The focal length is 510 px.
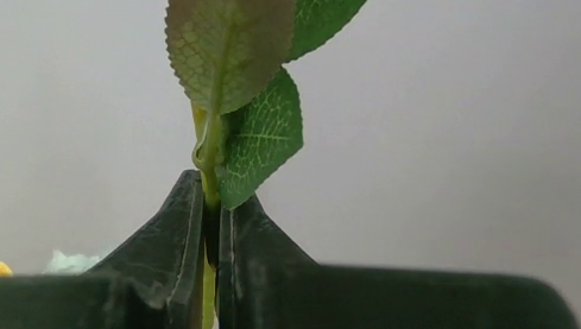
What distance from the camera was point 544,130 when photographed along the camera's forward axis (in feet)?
1.657

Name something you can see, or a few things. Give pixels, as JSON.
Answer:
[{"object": "leafy stem", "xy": [203, 152]}]

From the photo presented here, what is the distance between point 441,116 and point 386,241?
0.135 meters

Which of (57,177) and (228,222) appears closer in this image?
(228,222)

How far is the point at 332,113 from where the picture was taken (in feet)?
1.729

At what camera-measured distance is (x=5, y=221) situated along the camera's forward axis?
1.529 feet

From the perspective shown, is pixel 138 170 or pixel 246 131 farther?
pixel 138 170

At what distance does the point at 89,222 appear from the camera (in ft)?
1.661

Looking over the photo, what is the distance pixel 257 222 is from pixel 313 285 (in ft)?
0.226

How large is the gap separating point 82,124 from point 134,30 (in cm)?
10.5

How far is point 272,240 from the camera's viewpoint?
0.094m

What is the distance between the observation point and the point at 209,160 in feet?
0.344

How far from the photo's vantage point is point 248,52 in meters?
0.085

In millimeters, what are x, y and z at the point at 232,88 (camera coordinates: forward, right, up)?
(89, -10, 13)

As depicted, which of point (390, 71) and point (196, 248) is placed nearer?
point (196, 248)

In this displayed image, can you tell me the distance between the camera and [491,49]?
1.634 ft

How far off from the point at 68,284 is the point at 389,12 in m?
0.505

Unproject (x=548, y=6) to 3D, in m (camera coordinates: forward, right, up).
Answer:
(0.486, 0.229, 0.143)
